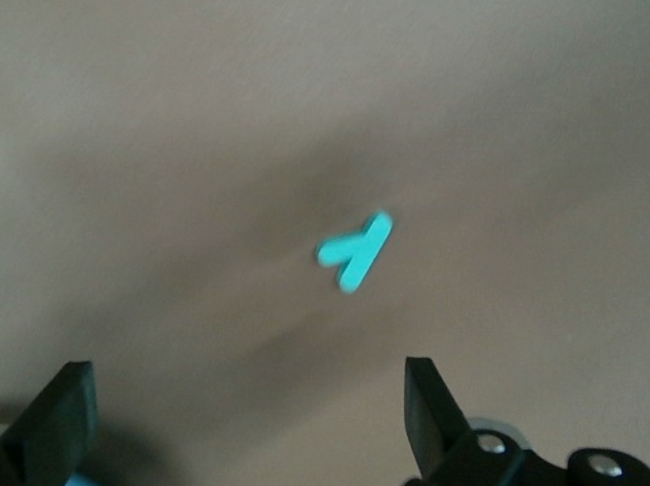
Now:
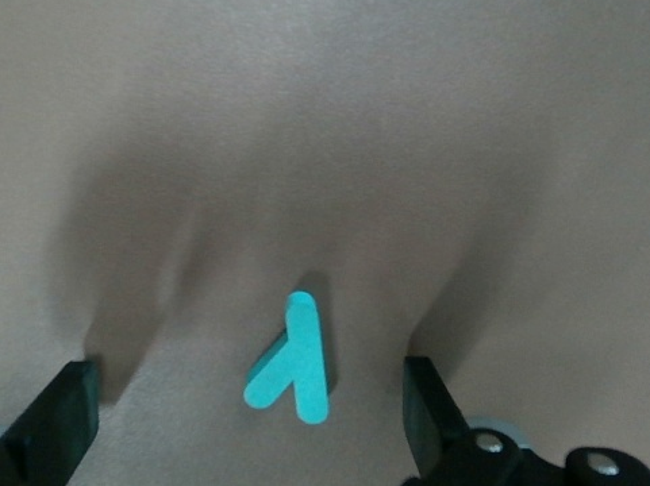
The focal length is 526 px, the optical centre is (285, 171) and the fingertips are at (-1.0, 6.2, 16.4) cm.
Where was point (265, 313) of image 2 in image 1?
[352, 217]
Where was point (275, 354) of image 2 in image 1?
[350, 239]
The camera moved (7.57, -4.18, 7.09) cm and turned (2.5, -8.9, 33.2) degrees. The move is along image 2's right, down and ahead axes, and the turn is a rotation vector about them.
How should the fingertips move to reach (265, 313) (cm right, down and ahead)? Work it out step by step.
Match in image 1: (352, 217)
Lens distortion: small
With the camera's turn undone = (352, 217) rotated by (-2.5, 8.9, -33.2) degrees = (455, 171)
Parallax in x = 455 - 265 = 190 px
Pixels from centre = 455 - 285 = 170 px
Depth = (focal length * move right - pixels from centre * move ahead) / parallax = (526 * 7.57 - 170 * 7.09) / 190 = (3981.82 - 1205.3) / 190 = 2776.52 / 190 = 14.6 cm
Right of the camera = (x - centre x) * depth / focal length = (265 - 285) * 14.6 / 526 = -0.6 cm
Down from the camera = (y - centre y) * depth / focal length = (313 - 171) * 14.6 / 526 = 3.9 cm
From the fingertips = (right, down, depth) - fingertips = (-0.6, 3.9, 14.6) - (-1.0, 6.2, 16.4) = (0.4, -2.3, -1.8) cm
Between the fingers? no
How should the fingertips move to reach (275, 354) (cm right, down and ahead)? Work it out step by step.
Match in image 1: (350, 239)
Lens distortion: small
With the camera's turn undone = (350, 239) rotated by (-2.5, 8.9, -33.2) degrees = (466, 192)
Parallax in x = 466 - 275 = 191 px
Pixels from centre = 466 - 285 = 181 px
Depth = (focal length * move right - pixels from centre * move ahead) / parallax = (526 * 7.57 - 181 * 7.09) / 191 = (3981.82 - 1283.29) / 191 = 2698.53 / 191 = 14.1 cm
Right of the camera = (x - centre x) * depth / focal length = (275 - 285) * 14.1 / 526 = -0.3 cm
Down from the camera = (y - centre y) * depth / focal length = (354 - 171) * 14.1 / 526 = 4.9 cm
From the fingertips = (right, down, depth) - fingertips = (-0.3, 4.9, 14.1) - (-1.0, 6.2, 16.4) = (0.7, -1.3, -2.3) cm
Between the fingers? maybe
